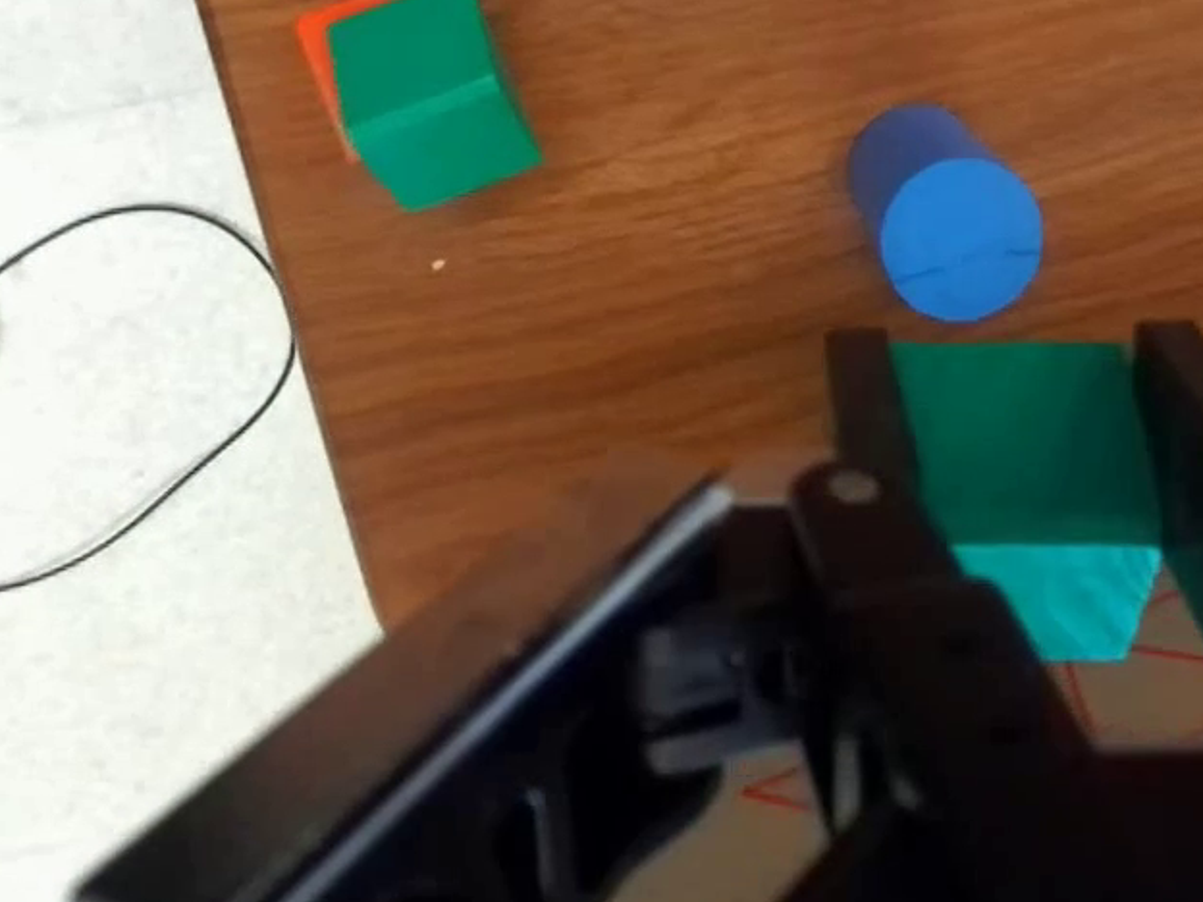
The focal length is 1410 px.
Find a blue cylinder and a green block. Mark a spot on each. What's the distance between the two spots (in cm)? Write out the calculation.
Blue cylinder: at (941, 201), depth ≈ 24.3 cm
Green block: at (436, 128), depth ≈ 24.9 cm
Offset across the image ≈ 8.9 cm
Depth offset = 24.9 − 24.3 = 0.6 cm
Total distance = √(offset across the image² + depth offset²) = √(8.9² + 0.6²) = 8.9 cm
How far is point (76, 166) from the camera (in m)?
0.987
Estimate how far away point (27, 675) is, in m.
1.090
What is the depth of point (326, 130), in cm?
29.3
